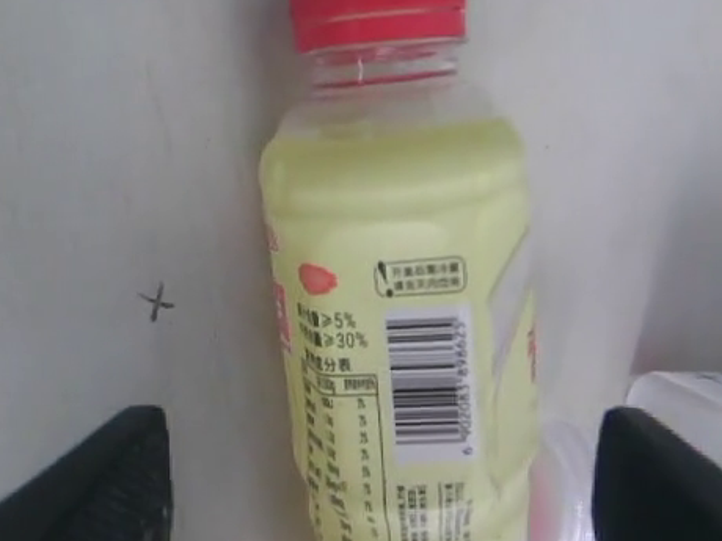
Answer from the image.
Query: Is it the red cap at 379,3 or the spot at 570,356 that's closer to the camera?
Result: the red cap at 379,3
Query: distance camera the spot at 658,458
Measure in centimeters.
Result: 9.9 centimeters
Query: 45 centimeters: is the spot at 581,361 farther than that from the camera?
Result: no
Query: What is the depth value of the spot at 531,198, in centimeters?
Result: 24.0 centimeters
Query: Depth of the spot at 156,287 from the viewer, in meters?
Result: 0.206 meters
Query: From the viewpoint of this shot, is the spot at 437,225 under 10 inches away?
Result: yes
